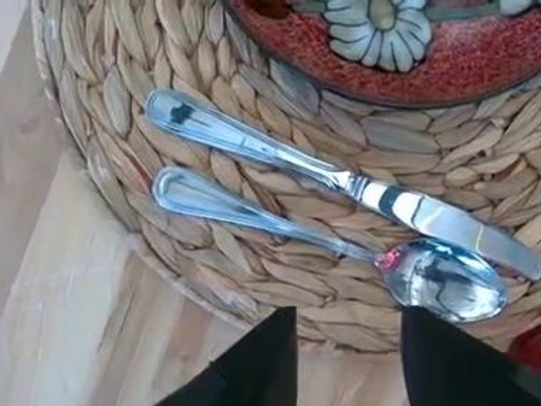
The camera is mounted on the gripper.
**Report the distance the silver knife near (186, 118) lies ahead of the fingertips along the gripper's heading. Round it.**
0.14 meters

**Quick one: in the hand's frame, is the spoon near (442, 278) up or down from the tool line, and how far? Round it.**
0.03 meters down

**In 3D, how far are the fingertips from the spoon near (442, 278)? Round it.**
0.11 meters

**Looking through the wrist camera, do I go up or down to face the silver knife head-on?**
up

